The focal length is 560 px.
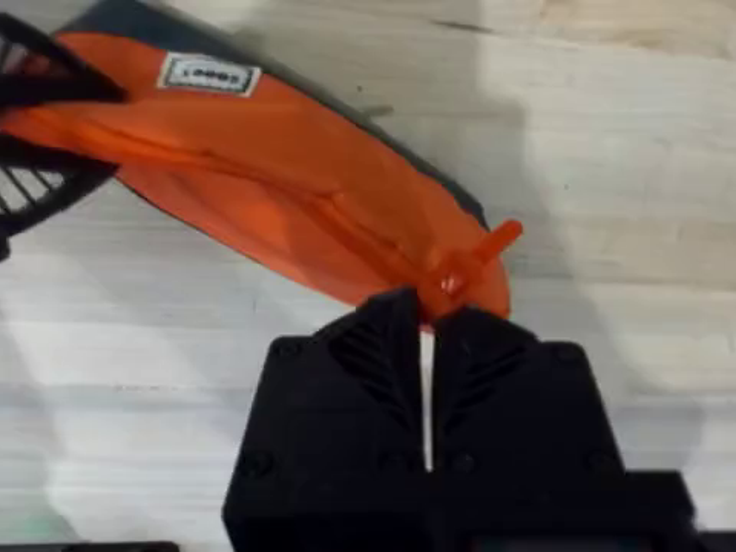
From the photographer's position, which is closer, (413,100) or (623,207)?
(413,100)

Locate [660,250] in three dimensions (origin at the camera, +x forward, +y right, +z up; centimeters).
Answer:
(32.6, 17.8, 1.5)

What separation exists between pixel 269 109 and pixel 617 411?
319mm

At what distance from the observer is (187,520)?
16.86 inches

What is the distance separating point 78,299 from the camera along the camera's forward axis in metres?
0.33

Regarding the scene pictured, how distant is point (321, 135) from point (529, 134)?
12.0cm

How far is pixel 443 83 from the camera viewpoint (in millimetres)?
274

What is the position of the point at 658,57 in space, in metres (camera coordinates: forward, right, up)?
(0.269, 0.147, 0.111)

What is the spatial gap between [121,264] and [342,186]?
160 millimetres

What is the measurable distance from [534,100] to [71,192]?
0.21 meters

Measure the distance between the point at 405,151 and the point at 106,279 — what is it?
0.588ft

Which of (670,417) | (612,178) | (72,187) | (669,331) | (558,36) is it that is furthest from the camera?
(670,417)

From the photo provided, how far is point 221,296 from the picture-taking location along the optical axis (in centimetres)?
33.3

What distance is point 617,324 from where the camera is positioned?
0.35 meters

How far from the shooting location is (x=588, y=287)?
1.107 ft

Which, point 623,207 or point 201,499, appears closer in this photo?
point 623,207

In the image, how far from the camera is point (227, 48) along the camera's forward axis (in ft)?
0.86

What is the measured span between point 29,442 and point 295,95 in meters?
0.30

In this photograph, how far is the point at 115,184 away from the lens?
0.975 ft

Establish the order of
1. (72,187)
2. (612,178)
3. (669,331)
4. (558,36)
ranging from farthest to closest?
(669,331)
(612,178)
(558,36)
(72,187)

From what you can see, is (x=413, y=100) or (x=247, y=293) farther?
(x=247, y=293)

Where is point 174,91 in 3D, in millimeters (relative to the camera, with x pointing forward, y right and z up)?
(220, -73, 70)

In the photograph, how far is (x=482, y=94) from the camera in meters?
0.28
